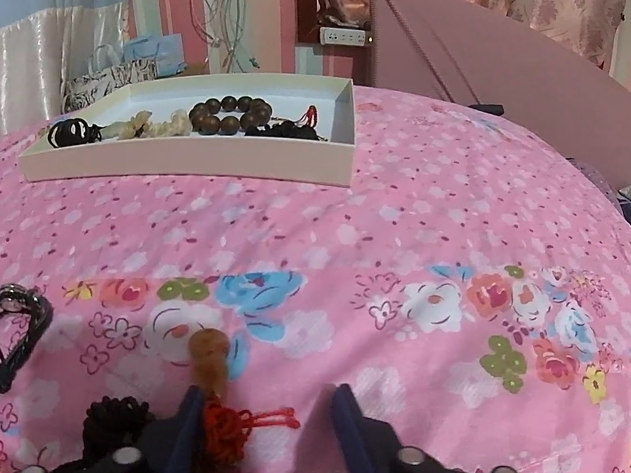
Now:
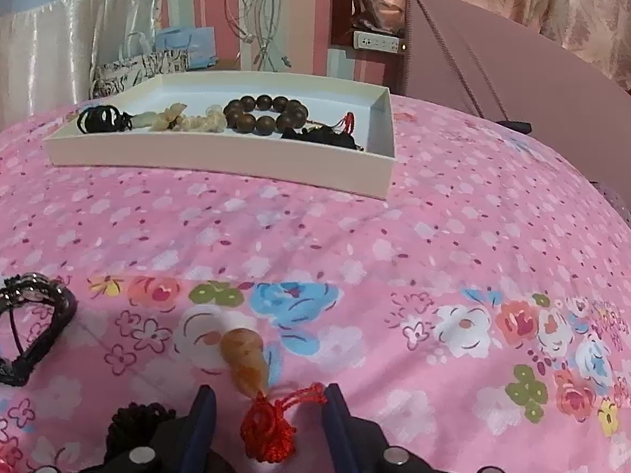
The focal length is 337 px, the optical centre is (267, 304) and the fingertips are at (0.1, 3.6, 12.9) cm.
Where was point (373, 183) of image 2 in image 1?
[336, 171]
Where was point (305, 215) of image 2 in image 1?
[268, 208]
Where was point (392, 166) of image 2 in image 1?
[353, 153]
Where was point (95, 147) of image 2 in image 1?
[66, 160]
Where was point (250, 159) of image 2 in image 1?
[214, 158]
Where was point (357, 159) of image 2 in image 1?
[318, 149]
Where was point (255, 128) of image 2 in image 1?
[219, 129]
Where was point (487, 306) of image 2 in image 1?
[457, 281]
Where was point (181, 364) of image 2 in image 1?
[151, 359]
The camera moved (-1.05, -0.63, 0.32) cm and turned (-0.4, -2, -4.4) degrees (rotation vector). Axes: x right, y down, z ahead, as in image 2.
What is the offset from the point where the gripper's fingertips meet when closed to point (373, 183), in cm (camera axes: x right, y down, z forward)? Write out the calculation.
Match in image 1: (336, 171)
Lens distortion: too large to triangulate
Estimated depth ≈ 21.5 cm
Right of the camera ≈ 7.4 cm
Down from the camera ≈ -8.4 cm
Offset = (right, down, depth) - fingertips = (7.4, -8.4, 21.5) - (0.1, 3.6, 12.9) = (7.3, -12.0, 8.6) cm
Would the fingertips close on that exact spot? no
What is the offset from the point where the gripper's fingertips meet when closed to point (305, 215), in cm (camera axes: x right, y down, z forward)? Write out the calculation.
Match in image 1: (268, 208)
Lens distortion: small
Corrected for the turn = (268, 208) rotated by (0.4, 2, 4.4) degrees = (287, 206)
Shift in x = 287 - 305 = -18 px
Pixels from centre = 287 - 267 = 20 px
Depth = (focal length * move right - pixels from centre * move ahead) / shift = (337 * (-1.05) - 20 * 0.32) / (-18) = (-353.85 - 6.4) / (-18) = -360.25 / (-18) = 20.0 cm
Right of the camera = (x - centre x) * depth / focal length = (305 - 267) * 20.0 / 337 = 2.3 cm
Down from the camera = (y - centre y) * depth / focal length = (215 - 304) * 20.0 / 337 = -5.3 cm
Offset = (right, down, depth) - fingertips = (2.3, -5.3, 20.0) - (0.1, 3.6, 12.9) = (2.2, -8.9, 7.1) cm
Would the fingertips close on that exact spot? no
